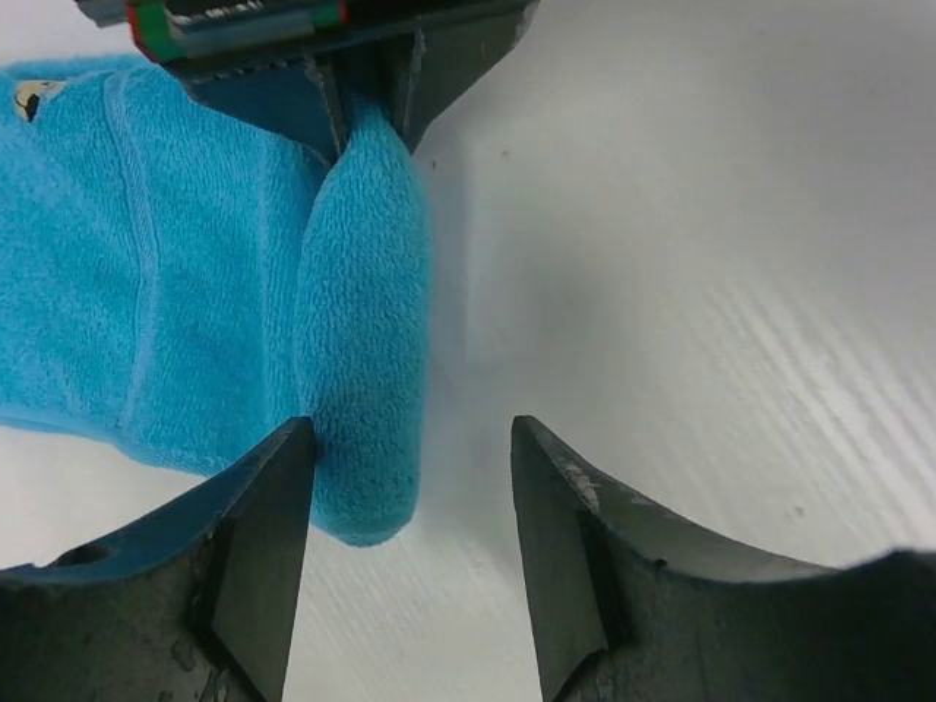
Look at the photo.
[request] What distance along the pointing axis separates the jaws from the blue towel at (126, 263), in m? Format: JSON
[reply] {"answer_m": 0.065}
